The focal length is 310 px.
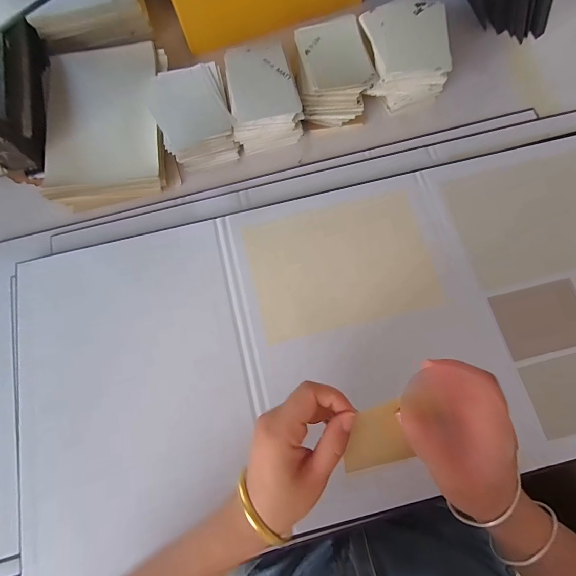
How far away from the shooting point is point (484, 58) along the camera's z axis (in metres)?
0.488

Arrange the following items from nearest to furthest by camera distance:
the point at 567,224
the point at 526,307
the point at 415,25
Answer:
the point at 415,25
the point at 567,224
the point at 526,307

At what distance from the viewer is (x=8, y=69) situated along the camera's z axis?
43.4 centimetres

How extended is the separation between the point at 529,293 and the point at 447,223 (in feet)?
0.801

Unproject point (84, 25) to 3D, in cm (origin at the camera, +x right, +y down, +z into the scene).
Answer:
(-31.4, -40.4, 48.5)

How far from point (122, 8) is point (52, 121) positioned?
20.4 cm

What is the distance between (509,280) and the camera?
54.0 centimetres

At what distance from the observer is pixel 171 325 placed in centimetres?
57.4

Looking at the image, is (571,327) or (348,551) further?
(571,327)

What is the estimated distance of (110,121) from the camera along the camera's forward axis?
456 millimetres

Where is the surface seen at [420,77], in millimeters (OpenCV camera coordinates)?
(169, -269, 402)

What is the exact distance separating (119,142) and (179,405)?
0.429 metres

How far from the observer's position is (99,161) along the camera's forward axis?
17.20 inches

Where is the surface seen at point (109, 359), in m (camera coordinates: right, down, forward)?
(-0.267, 0.106, 0.462)

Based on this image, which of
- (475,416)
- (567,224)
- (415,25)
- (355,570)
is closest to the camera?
(475,416)

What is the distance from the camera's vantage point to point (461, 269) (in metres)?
0.390

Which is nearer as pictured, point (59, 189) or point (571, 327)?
point (59, 189)

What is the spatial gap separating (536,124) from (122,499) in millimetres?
802

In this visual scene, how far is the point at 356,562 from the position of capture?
1.119ft

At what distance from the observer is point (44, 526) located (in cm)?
33.2

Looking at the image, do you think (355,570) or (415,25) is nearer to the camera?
(355,570)

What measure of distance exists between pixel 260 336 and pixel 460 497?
9.61 inches

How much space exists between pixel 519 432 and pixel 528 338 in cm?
25.1
